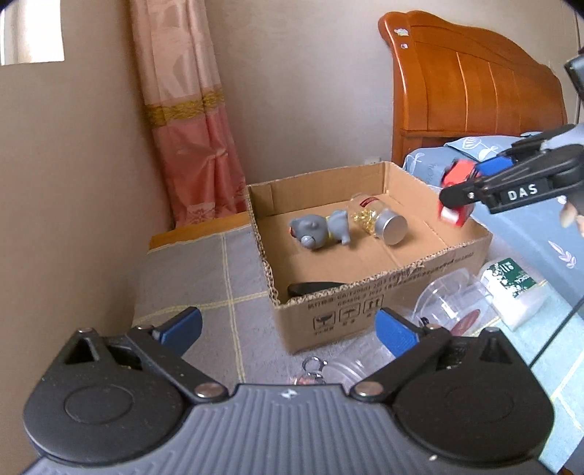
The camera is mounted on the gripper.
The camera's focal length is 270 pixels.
In camera coordinates, the silver jar lid at 392,228 has a depth of 31.1 centimetres.
The 3D distance between the red toy car at 460,172 and the headboard at 471,80 comes to 117.0 centimetres.
Weighing the headboard at 471,80 against the spot at 133,257 for camera distance, the nearer is the spot at 133,257.
